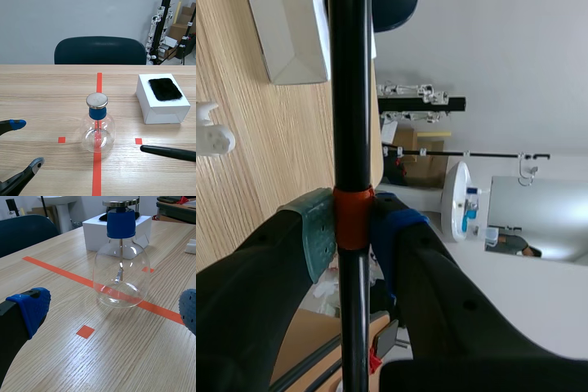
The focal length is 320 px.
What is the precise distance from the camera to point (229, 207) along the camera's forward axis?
338 millimetres

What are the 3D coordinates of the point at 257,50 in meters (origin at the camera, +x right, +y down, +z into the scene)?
(-0.151, -0.164, 0.350)

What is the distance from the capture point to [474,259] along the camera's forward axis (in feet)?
8.208

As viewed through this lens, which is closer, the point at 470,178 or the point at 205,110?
the point at 205,110

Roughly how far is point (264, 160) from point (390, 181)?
90.05 inches

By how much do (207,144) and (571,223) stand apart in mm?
2559

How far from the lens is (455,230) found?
7.653ft

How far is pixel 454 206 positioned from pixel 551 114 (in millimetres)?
858

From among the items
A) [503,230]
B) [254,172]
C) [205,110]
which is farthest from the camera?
[503,230]

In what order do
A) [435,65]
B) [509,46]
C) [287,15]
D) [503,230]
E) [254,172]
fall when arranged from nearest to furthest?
[287,15], [254,172], [509,46], [435,65], [503,230]

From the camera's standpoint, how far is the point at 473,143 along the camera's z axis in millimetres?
2591

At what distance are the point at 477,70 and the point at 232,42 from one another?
1733 millimetres

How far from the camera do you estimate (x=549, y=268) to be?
232.1 centimetres

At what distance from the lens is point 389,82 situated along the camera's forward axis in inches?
82.35

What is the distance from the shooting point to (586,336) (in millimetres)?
2138

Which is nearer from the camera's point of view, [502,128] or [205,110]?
[205,110]

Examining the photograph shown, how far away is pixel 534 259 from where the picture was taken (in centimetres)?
236.9

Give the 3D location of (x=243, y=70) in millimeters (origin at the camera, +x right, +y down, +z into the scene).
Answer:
(-160, -134, 334)

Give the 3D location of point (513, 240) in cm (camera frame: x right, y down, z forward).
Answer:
(92.0, 33.8, 245.0)

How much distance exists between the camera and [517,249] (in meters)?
2.426

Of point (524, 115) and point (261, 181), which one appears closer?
point (261, 181)

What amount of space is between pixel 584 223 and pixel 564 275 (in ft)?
1.322

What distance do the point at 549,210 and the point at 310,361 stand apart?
7.601ft
